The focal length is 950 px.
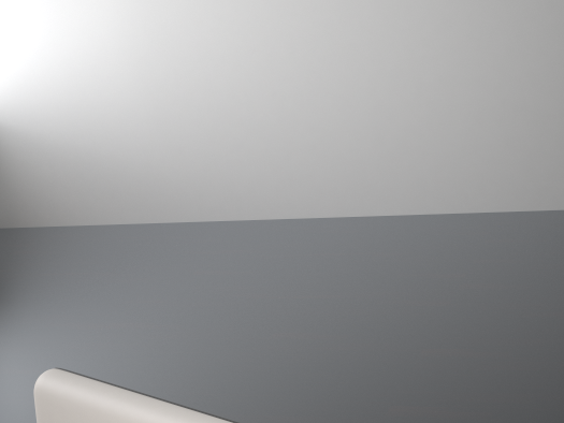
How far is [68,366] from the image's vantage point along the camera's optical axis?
13.8 ft

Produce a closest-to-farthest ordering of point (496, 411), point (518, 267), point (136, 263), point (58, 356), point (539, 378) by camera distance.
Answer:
point (496, 411)
point (539, 378)
point (58, 356)
point (518, 267)
point (136, 263)

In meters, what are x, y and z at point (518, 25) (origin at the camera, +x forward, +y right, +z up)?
(5.76, 1.48, 1.16)

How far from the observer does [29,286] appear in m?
5.62

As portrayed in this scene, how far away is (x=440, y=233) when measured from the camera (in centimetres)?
570

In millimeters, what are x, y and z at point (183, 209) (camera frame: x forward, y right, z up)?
(6875, -693, 22)

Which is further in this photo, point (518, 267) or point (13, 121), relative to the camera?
point (13, 121)

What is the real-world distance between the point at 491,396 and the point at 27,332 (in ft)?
7.80

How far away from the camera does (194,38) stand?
21.5ft

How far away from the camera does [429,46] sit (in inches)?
236

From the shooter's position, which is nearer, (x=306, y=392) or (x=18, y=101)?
(x=306, y=392)

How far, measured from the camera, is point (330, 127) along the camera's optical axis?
20.8 ft

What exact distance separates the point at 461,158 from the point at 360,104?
0.76 meters

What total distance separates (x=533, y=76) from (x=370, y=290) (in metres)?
1.97

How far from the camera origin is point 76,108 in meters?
7.00

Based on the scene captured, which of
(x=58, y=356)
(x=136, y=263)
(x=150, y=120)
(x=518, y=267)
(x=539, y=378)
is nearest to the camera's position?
(x=539, y=378)

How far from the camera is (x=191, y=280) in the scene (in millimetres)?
5321

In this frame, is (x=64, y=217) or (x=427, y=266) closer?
(x=427, y=266)

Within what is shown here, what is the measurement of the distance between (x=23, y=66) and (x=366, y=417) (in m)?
4.69

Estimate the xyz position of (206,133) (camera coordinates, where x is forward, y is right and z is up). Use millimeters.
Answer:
(6680, -524, 545)

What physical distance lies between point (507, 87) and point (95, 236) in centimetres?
299

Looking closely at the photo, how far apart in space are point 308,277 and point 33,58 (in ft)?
10.2

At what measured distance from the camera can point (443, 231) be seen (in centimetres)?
575
